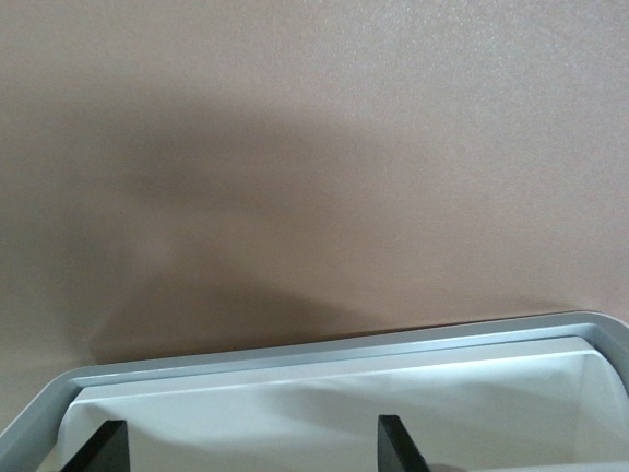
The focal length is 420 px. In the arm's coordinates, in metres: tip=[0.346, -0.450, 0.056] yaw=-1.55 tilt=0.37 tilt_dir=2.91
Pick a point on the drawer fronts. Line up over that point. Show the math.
Drawer fronts: pixel (323, 422)
Where the gripper would land: (274, 330)
Error right in the picture ≈ 0.026 m
Error up in the picture ≈ -0.034 m
Picture right, in the arm's axes = (cos(yaw), sin(yaw)) = (cos(-1.55), sin(-1.55)) = (0.021, -1.000)
Picture up, in the arm's axes = (-sin(yaw), cos(yaw)) = (1.000, 0.021)
Move = error right × picture right + error up × picture up = 0.026 × (0.021, -1.000) + (-0.034) × (1.000, 0.021) = (-0.033, -0.027) m
Goal = tip + move = (0.346, -0.450) + (-0.033, -0.027) = (0.313, -0.477) m
Distance to move = √((-0.033)² + (-0.027)²) = 0.043 m
Lined up before moving (within 0.02 m)? 0.043 ≥ 0.02, so no
